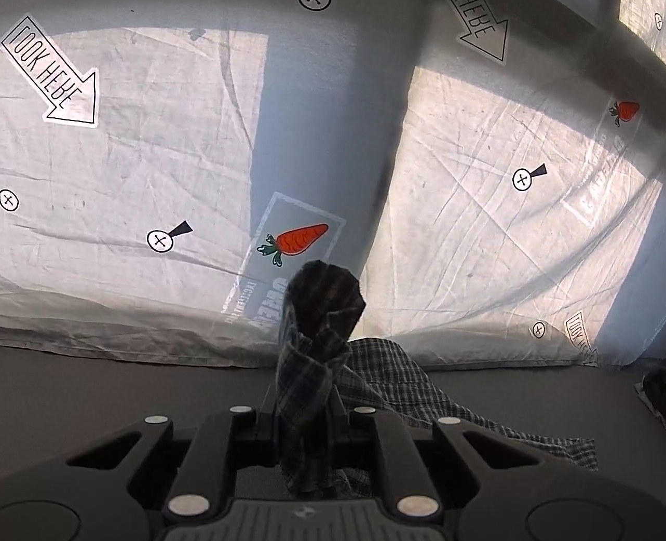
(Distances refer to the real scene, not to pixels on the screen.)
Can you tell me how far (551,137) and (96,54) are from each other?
48.6 cm

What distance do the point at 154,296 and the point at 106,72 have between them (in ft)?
0.818

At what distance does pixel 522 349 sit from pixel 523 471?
1.913 feet

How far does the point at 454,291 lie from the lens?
47.6 centimetres

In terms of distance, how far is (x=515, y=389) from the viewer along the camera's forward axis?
51.3 centimetres

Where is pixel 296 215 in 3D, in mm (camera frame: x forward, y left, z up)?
(387, 36, 55)

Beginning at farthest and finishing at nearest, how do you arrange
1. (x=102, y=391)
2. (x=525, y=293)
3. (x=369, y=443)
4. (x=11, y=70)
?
(x=525, y=293) > (x=102, y=391) > (x=11, y=70) > (x=369, y=443)

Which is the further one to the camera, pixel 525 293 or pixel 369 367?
pixel 525 293

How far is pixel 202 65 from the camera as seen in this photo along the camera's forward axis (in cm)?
29.4

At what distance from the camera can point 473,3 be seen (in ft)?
0.998

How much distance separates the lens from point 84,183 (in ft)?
1.052

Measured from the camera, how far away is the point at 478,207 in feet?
1.382

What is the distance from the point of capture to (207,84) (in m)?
0.304

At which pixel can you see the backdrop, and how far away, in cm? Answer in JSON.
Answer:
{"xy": [147, 157], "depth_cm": 32.5}

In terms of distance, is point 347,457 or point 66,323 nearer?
point 347,457

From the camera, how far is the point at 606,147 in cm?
41.0

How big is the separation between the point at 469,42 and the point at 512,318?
40.5 centimetres

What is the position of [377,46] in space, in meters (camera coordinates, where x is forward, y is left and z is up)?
(0.315, -0.044, 0.207)
